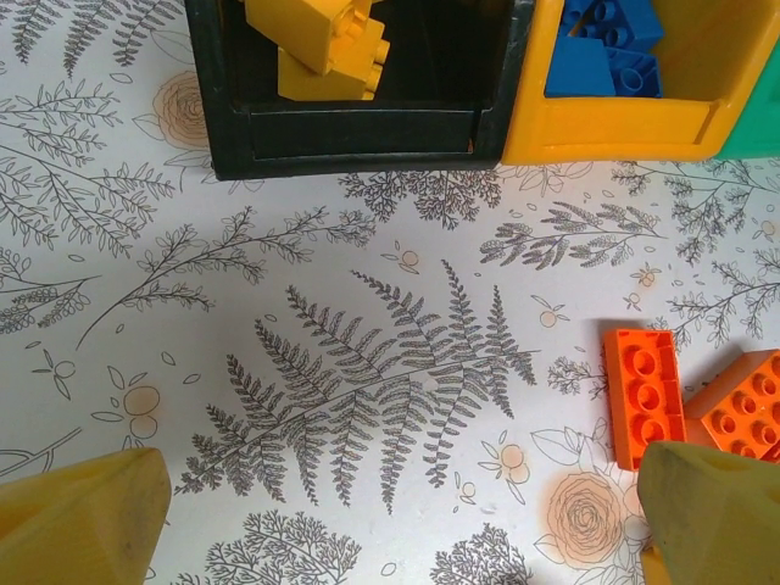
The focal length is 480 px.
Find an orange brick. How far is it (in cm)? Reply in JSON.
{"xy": [646, 401], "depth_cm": 22.6}
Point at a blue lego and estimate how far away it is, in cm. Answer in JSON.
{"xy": [580, 73], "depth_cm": 22.2}
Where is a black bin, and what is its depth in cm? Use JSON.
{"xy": [440, 110], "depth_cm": 19.0}
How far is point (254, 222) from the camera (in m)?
0.208
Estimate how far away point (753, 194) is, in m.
0.280
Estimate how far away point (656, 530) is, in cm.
9.0
